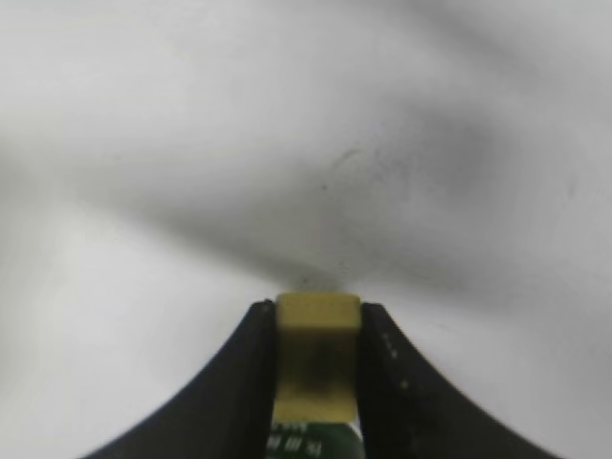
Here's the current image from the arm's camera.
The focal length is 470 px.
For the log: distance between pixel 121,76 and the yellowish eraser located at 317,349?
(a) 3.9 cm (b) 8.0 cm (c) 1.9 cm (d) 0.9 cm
b
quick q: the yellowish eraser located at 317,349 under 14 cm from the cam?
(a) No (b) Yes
b
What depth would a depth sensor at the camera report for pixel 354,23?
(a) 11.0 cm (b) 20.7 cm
a
